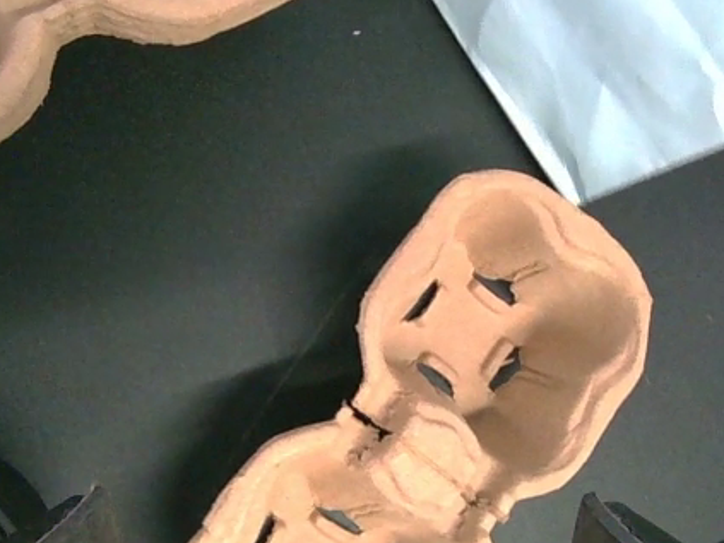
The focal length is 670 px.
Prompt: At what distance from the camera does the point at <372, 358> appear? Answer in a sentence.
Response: As far as I can tell, the point at <372, 358> is 222 mm from the camera.

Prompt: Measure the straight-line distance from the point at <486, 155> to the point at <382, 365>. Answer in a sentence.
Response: The Euclidean distance from the point at <486, 155> to the point at <382, 365> measures 114 mm.

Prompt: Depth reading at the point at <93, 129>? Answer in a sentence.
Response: The camera is separated from the point at <93, 129> by 242 mm.

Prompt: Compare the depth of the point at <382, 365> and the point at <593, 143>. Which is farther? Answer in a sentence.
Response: Of the point at <382, 365> and the point at <593, 143>, the one farther from the camera is the point at <593, 143>.

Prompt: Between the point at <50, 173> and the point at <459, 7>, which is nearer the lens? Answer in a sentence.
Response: Comparing the point at <459, 7> and the point at <50, 173>, the smaller distance from the camera belongs to the point at <50, 173>.

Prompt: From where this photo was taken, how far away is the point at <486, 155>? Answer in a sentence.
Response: From the lens, the point at <486, 155> is about 293 mm away.

